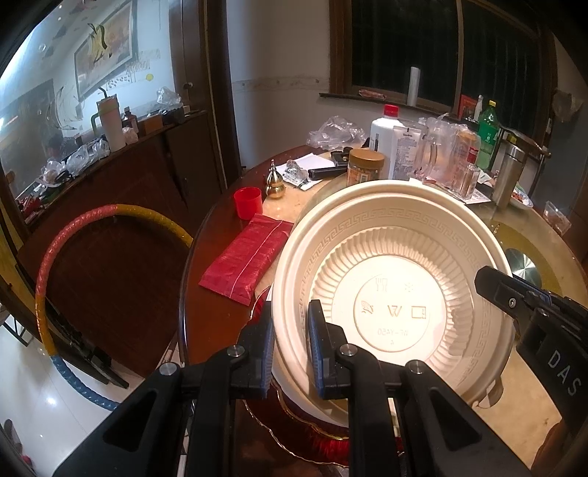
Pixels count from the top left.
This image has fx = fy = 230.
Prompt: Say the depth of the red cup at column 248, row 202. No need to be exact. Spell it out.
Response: forty centimetres

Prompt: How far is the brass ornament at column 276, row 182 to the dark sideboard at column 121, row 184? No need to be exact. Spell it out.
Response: seventy-five centimetres

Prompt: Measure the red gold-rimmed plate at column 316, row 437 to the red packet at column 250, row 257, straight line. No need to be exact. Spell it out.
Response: twenty-five centimetres

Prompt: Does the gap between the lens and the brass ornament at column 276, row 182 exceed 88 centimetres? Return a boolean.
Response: false

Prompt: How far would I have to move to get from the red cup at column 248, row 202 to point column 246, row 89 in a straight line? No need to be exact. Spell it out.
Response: one hundred fifty-five centimetres

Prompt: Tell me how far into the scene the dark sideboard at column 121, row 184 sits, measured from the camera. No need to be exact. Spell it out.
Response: seventy-three centimetres

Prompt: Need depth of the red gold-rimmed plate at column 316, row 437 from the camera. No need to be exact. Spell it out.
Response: twelve centimetres

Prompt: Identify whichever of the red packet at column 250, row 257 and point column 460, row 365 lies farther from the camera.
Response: the red packet at column 250, row 257

